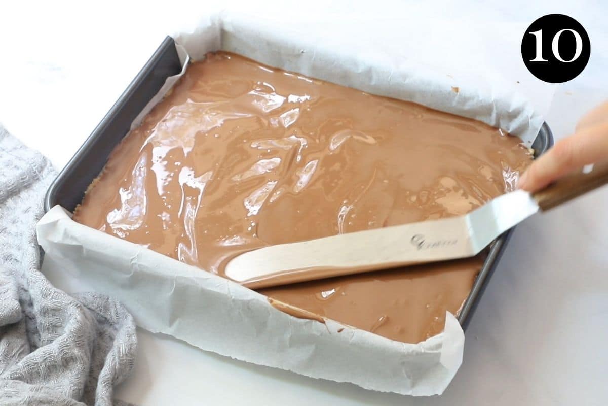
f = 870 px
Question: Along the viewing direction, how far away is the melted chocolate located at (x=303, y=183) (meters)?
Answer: ~0.563 meters

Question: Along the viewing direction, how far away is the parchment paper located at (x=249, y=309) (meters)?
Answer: ~0.489 meters

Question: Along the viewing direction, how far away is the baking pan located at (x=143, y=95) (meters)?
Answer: ~0.602 meters

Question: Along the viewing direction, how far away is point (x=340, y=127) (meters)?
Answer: ~0.593 meters

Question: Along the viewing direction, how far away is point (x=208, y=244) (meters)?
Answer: ~0.537 meters

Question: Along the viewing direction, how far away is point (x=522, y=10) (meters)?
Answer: ~0.694 meters

